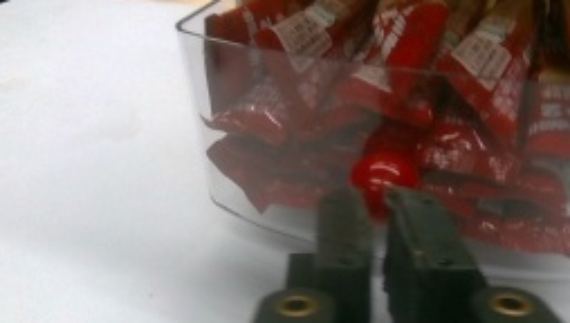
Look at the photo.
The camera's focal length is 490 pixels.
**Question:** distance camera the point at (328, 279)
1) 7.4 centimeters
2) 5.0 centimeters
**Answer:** 1

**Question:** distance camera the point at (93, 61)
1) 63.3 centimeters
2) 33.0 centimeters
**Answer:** 2

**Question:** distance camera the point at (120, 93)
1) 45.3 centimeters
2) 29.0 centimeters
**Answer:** 2

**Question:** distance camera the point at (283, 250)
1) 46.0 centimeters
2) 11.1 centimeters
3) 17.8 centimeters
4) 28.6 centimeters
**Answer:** 3

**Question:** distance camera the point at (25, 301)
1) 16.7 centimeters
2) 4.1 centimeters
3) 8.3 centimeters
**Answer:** 1

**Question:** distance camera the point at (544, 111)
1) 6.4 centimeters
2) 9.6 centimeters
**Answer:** 2

